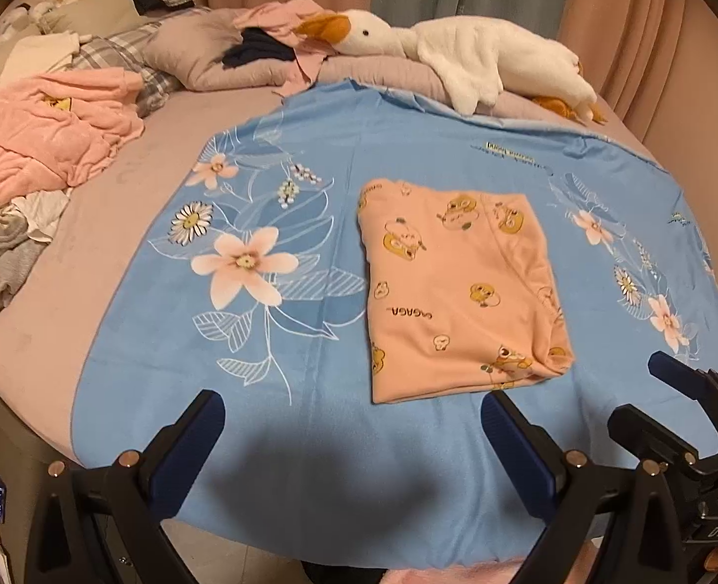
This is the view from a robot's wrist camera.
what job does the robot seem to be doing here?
folding laundry
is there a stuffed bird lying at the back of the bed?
yes, there is
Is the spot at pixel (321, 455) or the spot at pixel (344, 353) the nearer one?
spot at pixel (321, 455)
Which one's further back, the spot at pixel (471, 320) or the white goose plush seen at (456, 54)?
white goose plush seen at (456, 54)
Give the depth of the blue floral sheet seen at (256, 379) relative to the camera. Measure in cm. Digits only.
21.8
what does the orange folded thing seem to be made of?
soft fabric
